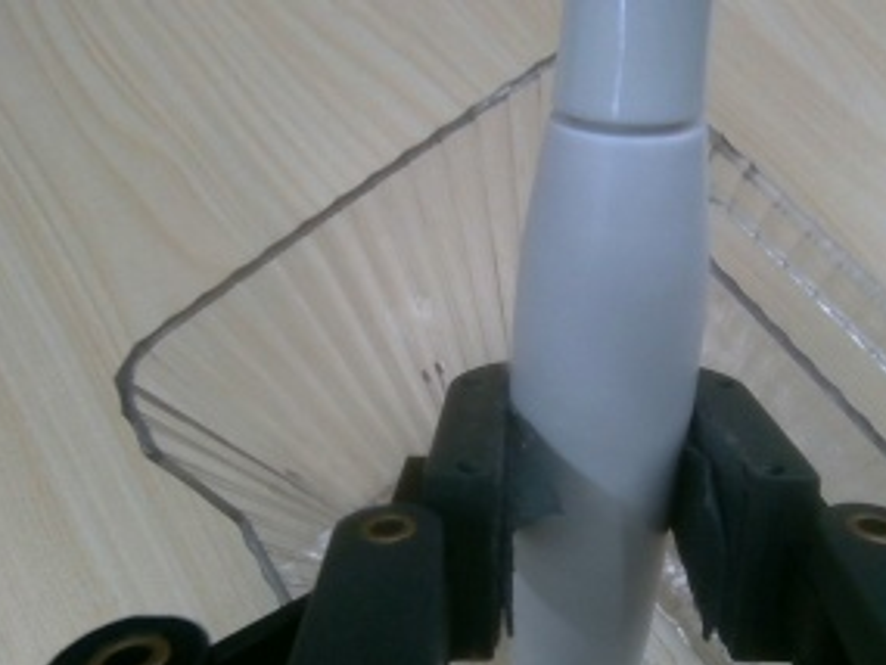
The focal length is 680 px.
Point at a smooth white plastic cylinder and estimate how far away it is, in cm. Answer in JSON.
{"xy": [613, 262], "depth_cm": 7.6}
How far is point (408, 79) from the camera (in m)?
0.257
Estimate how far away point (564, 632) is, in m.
0.093
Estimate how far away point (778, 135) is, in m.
0.249
